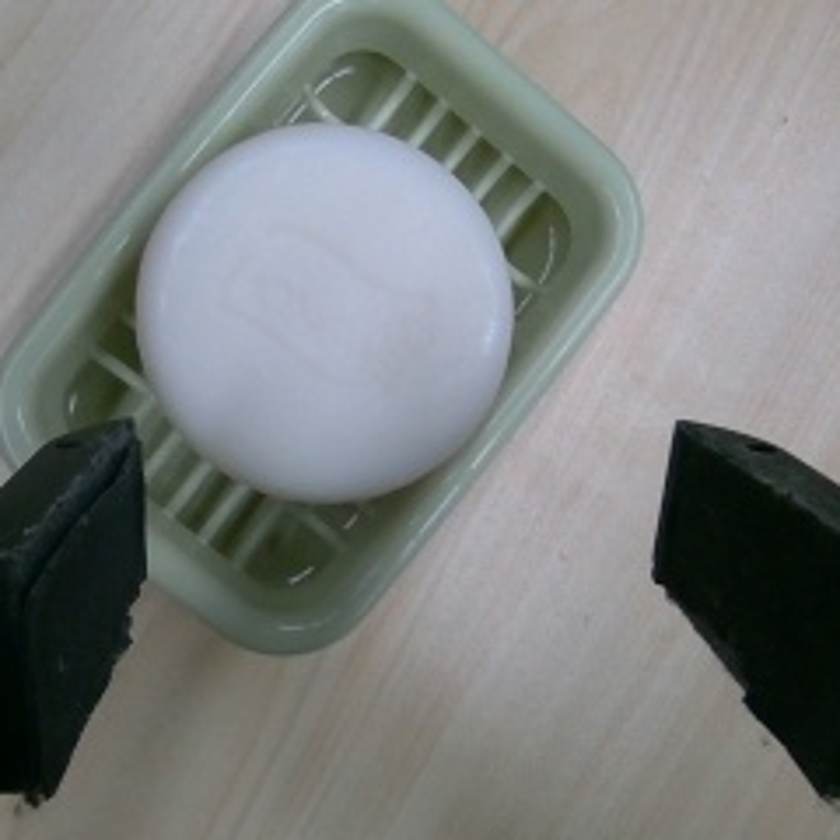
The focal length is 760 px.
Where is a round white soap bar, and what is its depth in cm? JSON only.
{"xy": [323, 306], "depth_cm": 12.4}
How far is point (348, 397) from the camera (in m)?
0.12
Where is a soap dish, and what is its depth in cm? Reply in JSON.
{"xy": [281, 568], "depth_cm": 16.1}
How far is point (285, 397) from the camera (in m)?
0.12
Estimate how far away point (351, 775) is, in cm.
18.0
